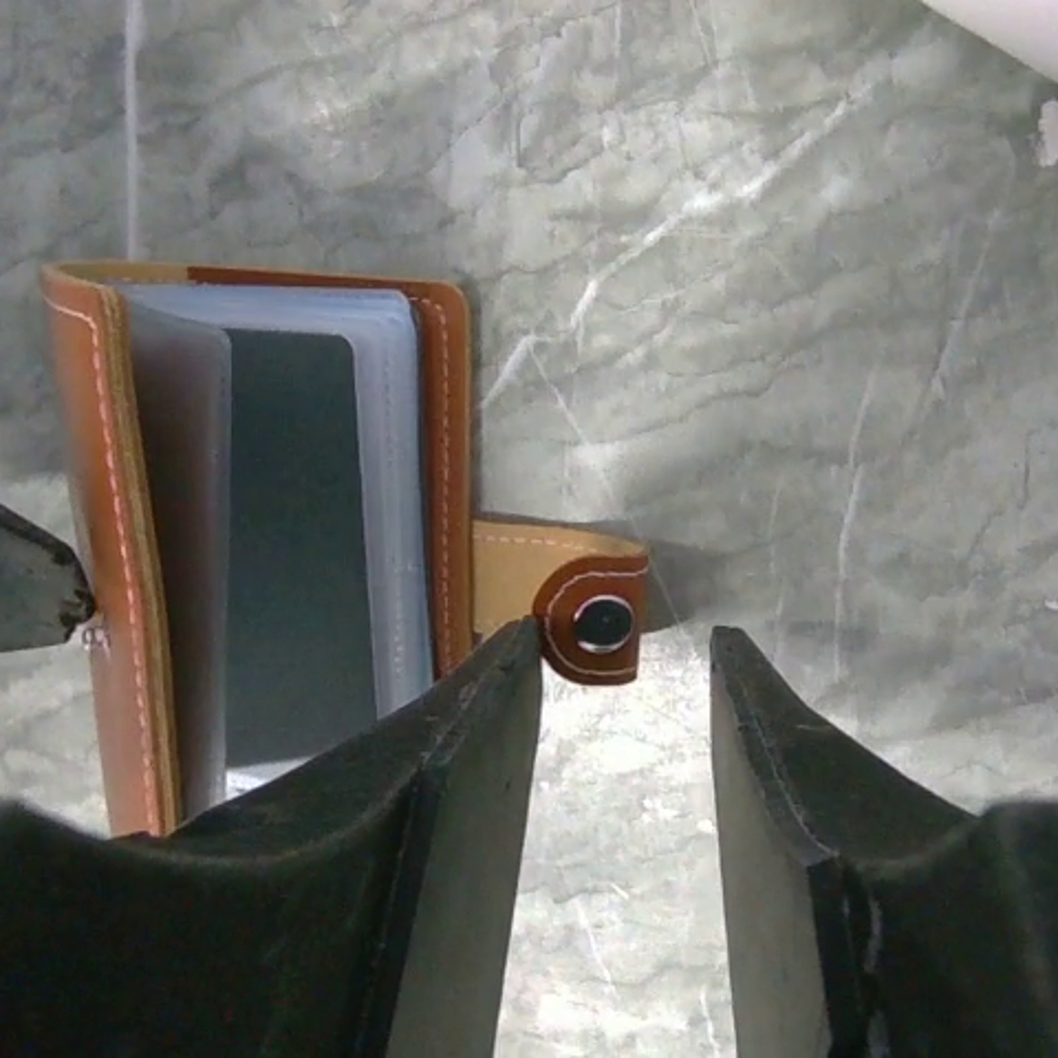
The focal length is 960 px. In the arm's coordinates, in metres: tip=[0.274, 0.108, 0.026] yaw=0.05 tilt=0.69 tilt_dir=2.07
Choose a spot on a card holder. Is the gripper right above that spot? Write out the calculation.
Card holder: pixel (106, 508)
Spot straight below the gripper: (648, 620)
Offset right in the picture ~ -0.066 m
Offset up in the picture ~ 0.023 m
Picture right, in the arm's axes = (cos(yaw), sin(yaw)) = (cos(0.05), sin(0.05)) = (0.999, 0.050)
Picture up, in the arm's axes = (-sin(yaw), cos(yaw)) = (-0.050, 0.999)
Move = offset right * picture right + offset up * picture up = -0.066 * (0.999, 0.050) + 0.023 * (-0.050, 0.999) = (-0.067, 0.020) m
Goal = tip + move = (0.274, 0.108) + (-0.067, 0.020) = (0.207, 0.128) m
Length of the move = sqrt((-0.067)**2 + 0.020**2) = 0.070 m
Lined up (within 0.02 m)? 0.070 >= 0.02, so no
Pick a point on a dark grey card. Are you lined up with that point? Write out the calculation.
Dark grey card: pixel (292, 554)
Spot straight below the gripper: (648, 620)
Offset right in the picture ~ -0.055 m
Offset up in the picture ~ 0.011 m
Picture right, in the arm's axes = (cos(yaw), sin(yaw)) = (cos(0.05), sin(0.05)) = (0.999, 0.050)
Picture up, in the arm's axes = (-sin(yaw), cos(yaw)) = (-0.050, 0.999)
Move = offset right * picture right + offset up * picture up = -0.055 * (0.999, 0.050) + 0.011 * (-0.050, 0.999) = (-0.055, 0.008) m
Goal = tip + move = (0.274, 0.108) + (-0.055, 0.008) = (0.219, 0.116) m
Length of the move = sqrt((-0.055)**2 + 0.008**2) = 0.056 m
Lined up (within 0.02 m)? 0.056 >= 0.02, so no
